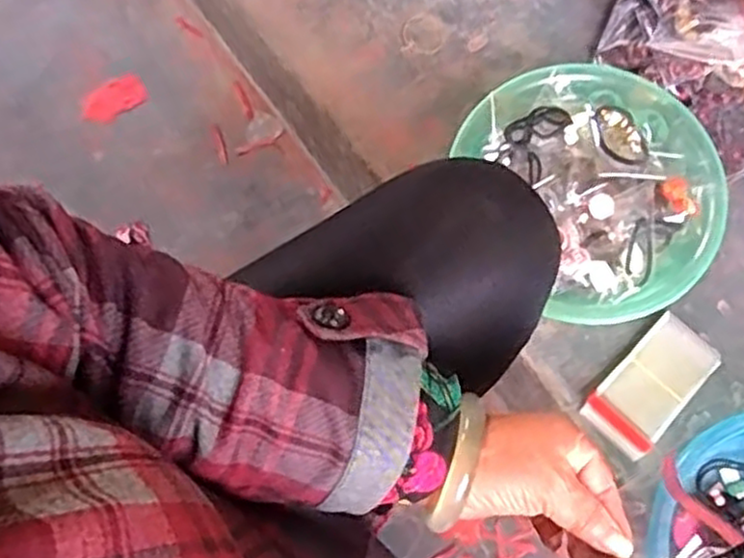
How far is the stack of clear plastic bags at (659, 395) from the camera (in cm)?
64.2
